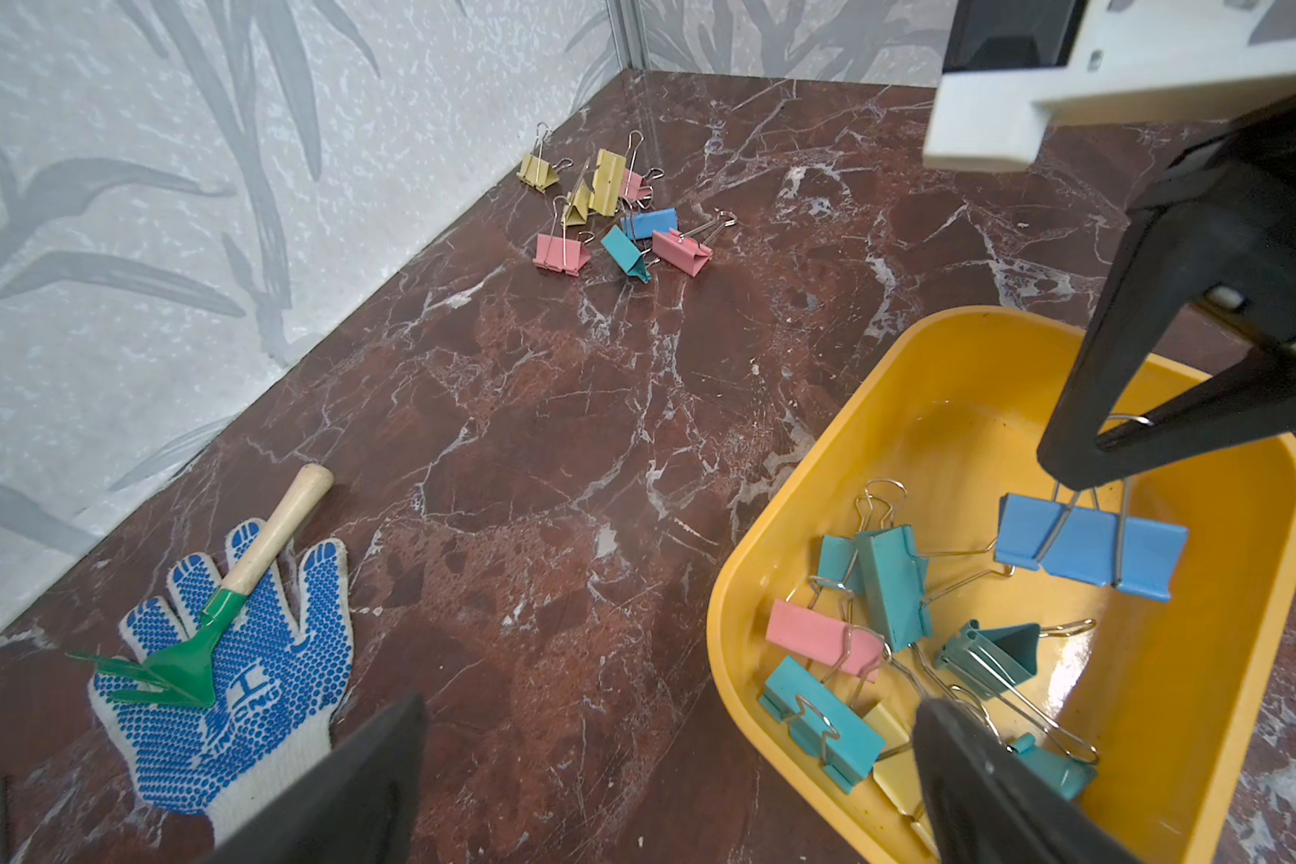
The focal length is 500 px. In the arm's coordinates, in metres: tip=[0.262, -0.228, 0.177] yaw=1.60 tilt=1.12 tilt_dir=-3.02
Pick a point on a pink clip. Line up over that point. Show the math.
Pink clip: pixel (804, 630)
Where the gripper would land: (735, 795)
Error right in the picture ≈ 0.040 m
Error up in the picture ≈ 0.059 m
Picture right, in the arm's axes = (cos(yaw), sin(yaw)) = (cos(1.60), sin(1.60)) = (-0.029, 1.000)
Picture up, in the arm's axes = (-sin(yaw), cos(yaw)) = (-1.000, -0.029)
Move = error right * picture right + error up * picture up = 0.040 * (-0.029, 1.000) + 0.059 * (-1.000, -0.029) = (-0.060, 0.038) m
New position = tip + move = (0.262, -0.228) + (-0.060, 0.038) = (0.202, -0.190) m
Length of the move = sqrt((-0.060)^2 + 0.038^2) = 0.071 m
Lined up already (within 0.02 m)? 0.071 >= 0.02, so no
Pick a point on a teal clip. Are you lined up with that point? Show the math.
Teal clip: pixel (620, 246)
Where the gripper would land: (735, 795)
Error right in the picture ≈ -0.063 m
Error up in the picture ≈ 0.367 m
Picture right, in the arm's axes = (cos(yaw), sin(yaw)) = (cos(1.60), sin(1.60)) = (-0.029, 1.000)
Picture up, in the arm's axes = (-sin(yaw), cos(yaw)) = (-1.000, -0.029)
Move = error right * picture right + error up * picture up = -0.063 * (-0.029, 1.000) + 0.367 * (-1.000, -0.029) = (-0.365, -0.074) m
New position = tip + move = (0.262, -0.228) + (-0.365, -0.074) = (-0.103, -0.302) m
Length of the move = sqrt((-0.365)^2 + (-0.074)^2) = 0.372 m
Lined up (within 0.02 m)? 0.372 >= 0.02, so no
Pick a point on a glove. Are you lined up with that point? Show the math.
Glove: pixel (214, 760)
Where the gripper would land: (735, 795)
Error right in the picture ≈ -0.281 m
Error up in the picture ≈ 0.018 m
Picture right, in the arm's axes = (cos(yaw), sin(yaw)) = (cos(1.60), sin(1.60)) = (-0.029, 1.000)
Picture up, in the arm's axes = (-sin(yaw), cos(yaw)) = (-1.000, -0.029)
Move = error right * picture right + error up * picture up = -0.281 * (-0.029, 1.000) + 0.018 * (-1.000, -0.029) = (-0.010, -0.282) m
New position = tip + move = (0.262, -0.228) + (-0.010, -0.282) = (0.252, -0.510) m
Length of the move = sqrt((-0.010)^2 + (-0.282)^2) = 0.282 m
Lined up (within 0.02 m)? 0.282 >= 0.02, so no
